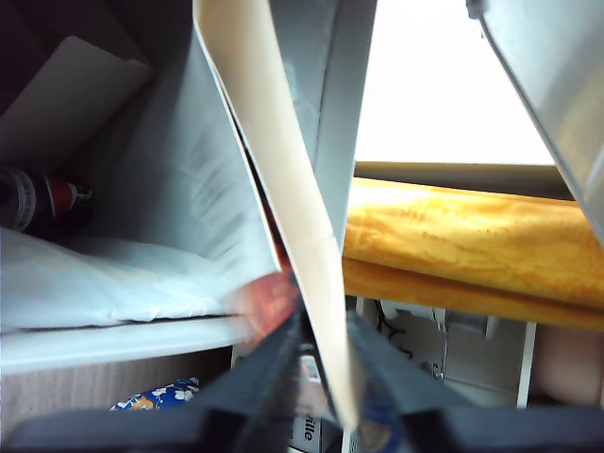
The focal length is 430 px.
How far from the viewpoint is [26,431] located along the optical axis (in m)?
0.055

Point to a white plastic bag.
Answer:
(94, 283)

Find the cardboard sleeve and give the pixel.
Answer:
(274, 142)

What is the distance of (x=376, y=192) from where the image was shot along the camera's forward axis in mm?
552

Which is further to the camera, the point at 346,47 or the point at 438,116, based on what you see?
the point at 438,116

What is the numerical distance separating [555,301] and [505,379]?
684 mm

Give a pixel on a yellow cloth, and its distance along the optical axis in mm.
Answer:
(453, 236), 490 mm

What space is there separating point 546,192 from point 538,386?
0.773 m

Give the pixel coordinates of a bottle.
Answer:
[38, 203]

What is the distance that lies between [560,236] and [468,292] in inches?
4.96

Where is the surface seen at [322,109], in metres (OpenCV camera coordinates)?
(0.006, -0.085, 0.291)

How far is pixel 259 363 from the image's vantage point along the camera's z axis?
0.332ft

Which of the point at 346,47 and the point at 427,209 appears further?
the point at 427,209

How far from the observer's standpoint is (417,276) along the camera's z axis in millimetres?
559

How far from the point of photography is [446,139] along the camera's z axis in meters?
0.589

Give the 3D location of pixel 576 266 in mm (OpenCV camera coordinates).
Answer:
(268, 32, 438)

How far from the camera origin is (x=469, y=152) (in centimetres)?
57.4

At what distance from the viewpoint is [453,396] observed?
0.085 metres

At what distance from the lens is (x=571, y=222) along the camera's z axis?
17.59 inches

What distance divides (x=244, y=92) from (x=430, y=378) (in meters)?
0.083
